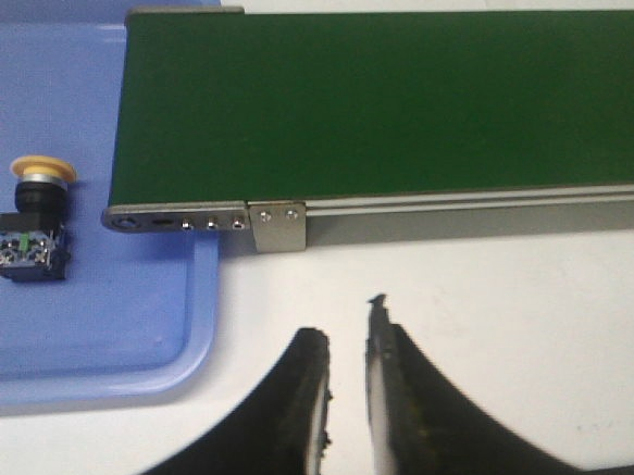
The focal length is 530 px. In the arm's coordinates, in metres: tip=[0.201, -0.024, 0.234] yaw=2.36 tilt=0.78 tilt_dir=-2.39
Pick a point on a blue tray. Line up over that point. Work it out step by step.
Blue tray: pixel (126, 326)
Spot straight below the gripper: (316, 447)
Offset right in the picture ~ -0.123 m
Offset up in the picture ~ 0.067 m
Picture right, in the arm's axes = (cos(yaw), sin(yaw)) = (cos(2.36), sin(2.36)) = (-0.710, 0.704)
Picture up, in the arm's axes = (-sin(yaw), cos(yaw)) = (-0.704, -0.710)
Move = offset right * picture right + offset up * picture up = -0.123 * (-0.710, 0.704) + 0.067 * (-0.704, -0.710) = (0.040, -0.134) m
Goal = tip + move = (0.201, -0.024) + (0.040, -0.134) = (0.241, -0.158) m
Distance to move = sqrt(0.040**2 + (-0.134)**2) = 0.140 m
Lined up before moving (within 0.02 m)? 0.140 >= 0.02, so no
